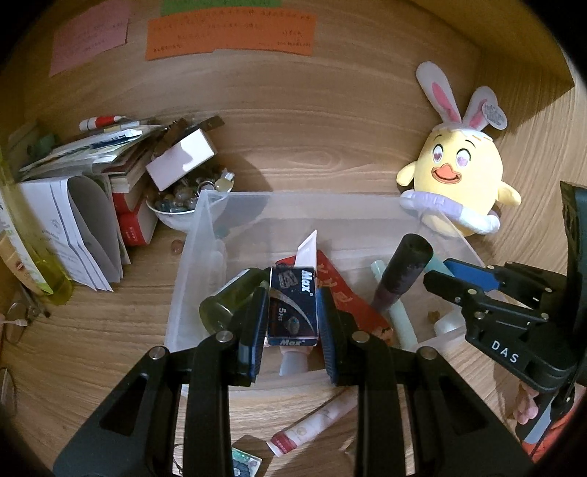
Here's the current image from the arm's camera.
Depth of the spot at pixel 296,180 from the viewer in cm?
34
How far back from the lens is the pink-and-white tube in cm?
11
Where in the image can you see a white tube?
306,250
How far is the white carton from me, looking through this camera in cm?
20
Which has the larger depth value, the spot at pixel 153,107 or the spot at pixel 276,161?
spot at pixel 276,161
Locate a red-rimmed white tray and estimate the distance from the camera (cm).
No red-rimmed white tray in this image.
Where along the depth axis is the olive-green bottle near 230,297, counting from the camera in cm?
14
